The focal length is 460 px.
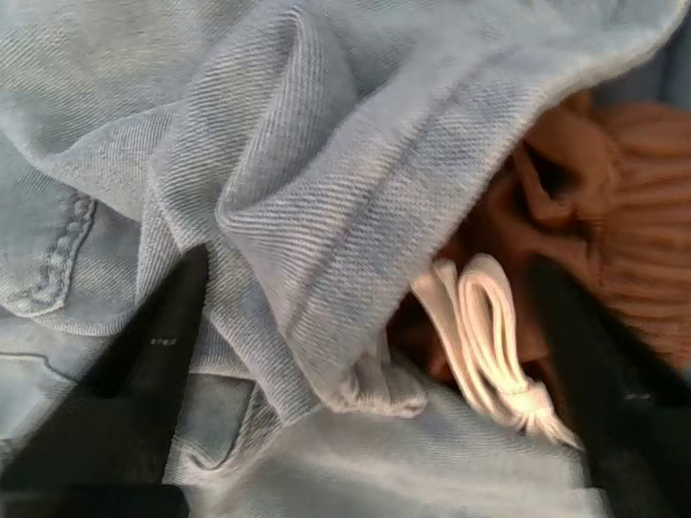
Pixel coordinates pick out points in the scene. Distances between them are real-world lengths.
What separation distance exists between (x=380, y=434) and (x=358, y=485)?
3.9 cm

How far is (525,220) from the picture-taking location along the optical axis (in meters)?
0.15

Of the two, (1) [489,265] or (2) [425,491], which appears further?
(2) [425,491]

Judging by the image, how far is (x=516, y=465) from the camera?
16.9 cm

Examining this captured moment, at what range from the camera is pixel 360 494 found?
210 mm

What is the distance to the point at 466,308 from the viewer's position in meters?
0.15

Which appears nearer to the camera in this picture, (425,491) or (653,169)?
(653,169)

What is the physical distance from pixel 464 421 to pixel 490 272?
6.3 cm

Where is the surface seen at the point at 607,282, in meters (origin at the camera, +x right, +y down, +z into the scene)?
(0.080, 0.007, 0.144)

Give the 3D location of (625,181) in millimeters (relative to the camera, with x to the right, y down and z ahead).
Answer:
(79, -22, 134)

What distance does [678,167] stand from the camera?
0.426ft

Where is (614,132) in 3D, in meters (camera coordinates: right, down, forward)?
(0.076, -0.036, 0.132)

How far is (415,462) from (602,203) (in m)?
0.12

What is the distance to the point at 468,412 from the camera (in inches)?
6.61

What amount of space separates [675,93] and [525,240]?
0.07m

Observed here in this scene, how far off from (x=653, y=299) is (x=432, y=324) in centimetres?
6.7

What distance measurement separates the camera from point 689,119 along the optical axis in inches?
5.16

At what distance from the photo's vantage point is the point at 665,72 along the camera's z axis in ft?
0.49

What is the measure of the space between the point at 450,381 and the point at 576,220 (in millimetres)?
71

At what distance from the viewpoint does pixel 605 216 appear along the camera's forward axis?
0.456ft
